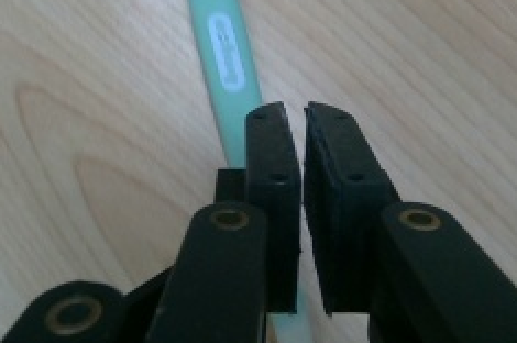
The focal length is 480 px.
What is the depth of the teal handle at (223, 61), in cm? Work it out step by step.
Actual span: about 1.5 cm
Opposite edges: (202, 67), (251, 54)
Apparent span = sqrt((251 - 202)^2 + (67 - 54)^2) = 51 px
Distance from the camera = focal length * actual span / apparent span = 480 * 1.5 / 51 = 14.1 cm
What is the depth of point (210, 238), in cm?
6.6
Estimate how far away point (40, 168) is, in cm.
13.7
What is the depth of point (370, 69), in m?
0.151
